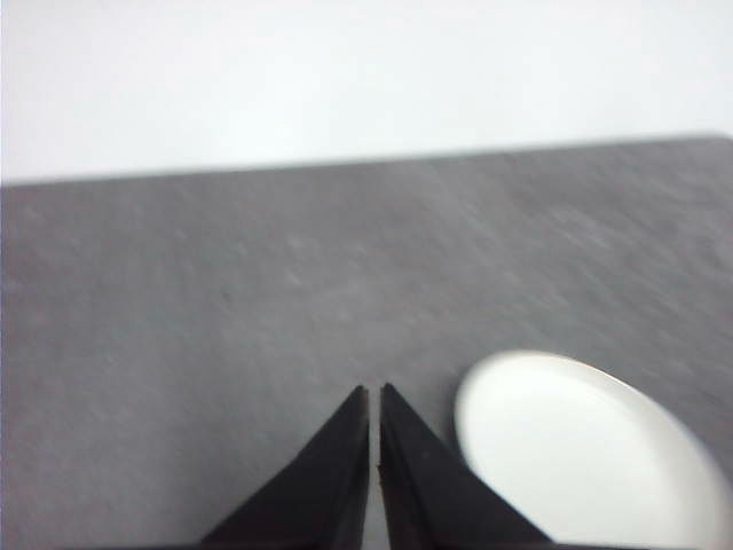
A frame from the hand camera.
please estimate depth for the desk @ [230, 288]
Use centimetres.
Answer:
It's about 56.8 centimeters away.
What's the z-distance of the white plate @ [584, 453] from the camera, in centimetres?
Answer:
44.3 centimeters from the camera.
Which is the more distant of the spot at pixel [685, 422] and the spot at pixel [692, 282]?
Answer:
The spot at pixel [692, 282], by depth.
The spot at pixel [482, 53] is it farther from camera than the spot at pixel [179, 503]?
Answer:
Yes.
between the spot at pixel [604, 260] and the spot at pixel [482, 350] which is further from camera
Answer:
The spot at pixel [604, 260] sits farther back.
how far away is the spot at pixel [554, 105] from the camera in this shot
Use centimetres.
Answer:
I'd say 89.0 centimeters.
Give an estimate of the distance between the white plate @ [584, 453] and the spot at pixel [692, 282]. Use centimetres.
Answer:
34.1 centimeters
